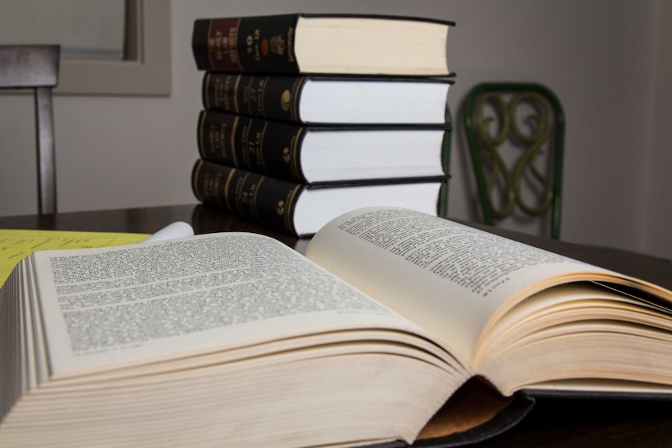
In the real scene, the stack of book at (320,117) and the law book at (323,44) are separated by 58mm, point to point.
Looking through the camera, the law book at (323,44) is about 901mm away.
